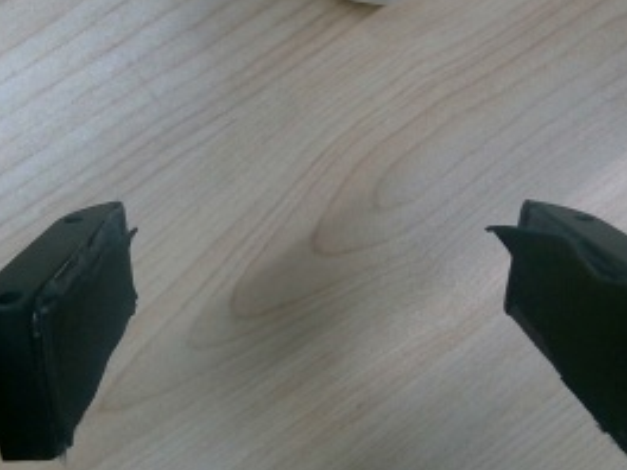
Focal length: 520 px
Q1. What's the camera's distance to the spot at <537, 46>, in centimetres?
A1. About 15.8 centimetres from the camera.

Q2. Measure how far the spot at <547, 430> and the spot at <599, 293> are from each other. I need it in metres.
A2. I get 0.093 metres.

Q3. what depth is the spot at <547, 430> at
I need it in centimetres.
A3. Roughly 15.5 centimetres from the viewpoint.

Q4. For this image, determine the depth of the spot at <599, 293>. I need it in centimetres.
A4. Around 8.0 centimetres.

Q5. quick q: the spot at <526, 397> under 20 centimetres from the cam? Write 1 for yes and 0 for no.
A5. 1

